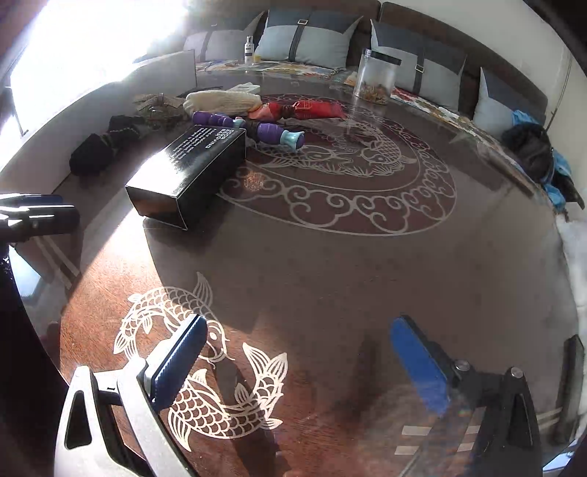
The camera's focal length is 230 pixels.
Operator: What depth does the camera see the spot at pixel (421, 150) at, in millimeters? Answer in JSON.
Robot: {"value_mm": 269}
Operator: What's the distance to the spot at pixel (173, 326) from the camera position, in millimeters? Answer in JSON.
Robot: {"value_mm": 113}
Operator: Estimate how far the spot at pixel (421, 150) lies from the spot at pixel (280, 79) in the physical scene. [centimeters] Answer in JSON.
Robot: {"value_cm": 37.0}
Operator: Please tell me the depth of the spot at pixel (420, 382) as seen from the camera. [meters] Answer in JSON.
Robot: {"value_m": 0.074}
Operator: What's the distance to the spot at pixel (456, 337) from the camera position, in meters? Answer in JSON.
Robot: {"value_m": 0.122}
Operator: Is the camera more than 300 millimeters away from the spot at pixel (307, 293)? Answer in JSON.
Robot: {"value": false}
